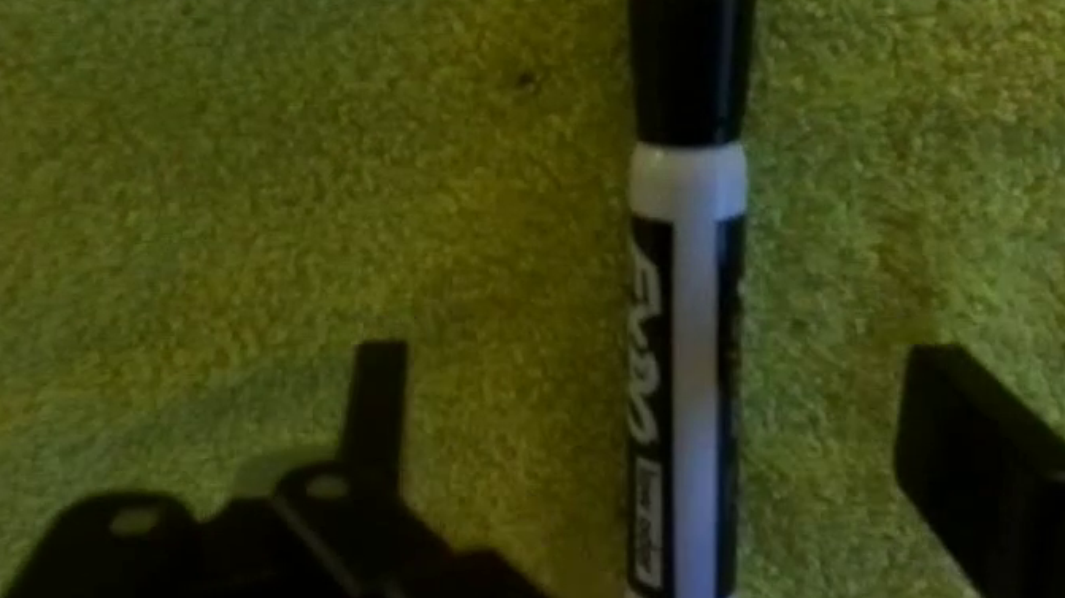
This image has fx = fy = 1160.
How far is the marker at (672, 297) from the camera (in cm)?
17.5
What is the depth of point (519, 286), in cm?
19.3
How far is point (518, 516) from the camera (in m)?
0.206
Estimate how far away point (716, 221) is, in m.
0.171
